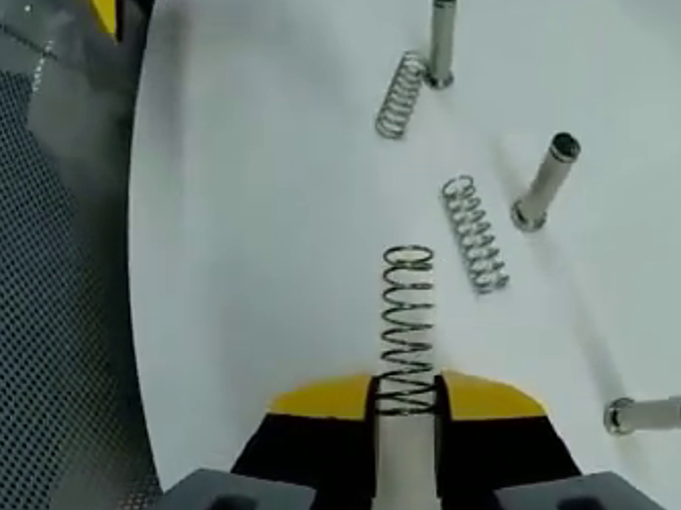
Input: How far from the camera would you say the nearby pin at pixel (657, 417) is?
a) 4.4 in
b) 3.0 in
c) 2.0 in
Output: a)
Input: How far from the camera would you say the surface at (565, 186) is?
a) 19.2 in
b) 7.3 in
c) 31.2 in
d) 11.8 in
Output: b)
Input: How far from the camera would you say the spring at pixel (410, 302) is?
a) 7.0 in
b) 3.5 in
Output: a)
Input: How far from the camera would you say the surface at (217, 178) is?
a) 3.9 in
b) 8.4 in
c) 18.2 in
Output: b)
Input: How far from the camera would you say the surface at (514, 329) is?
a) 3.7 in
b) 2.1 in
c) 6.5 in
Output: c)
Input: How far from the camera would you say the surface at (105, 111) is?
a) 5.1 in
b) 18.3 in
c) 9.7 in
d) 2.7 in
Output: c)
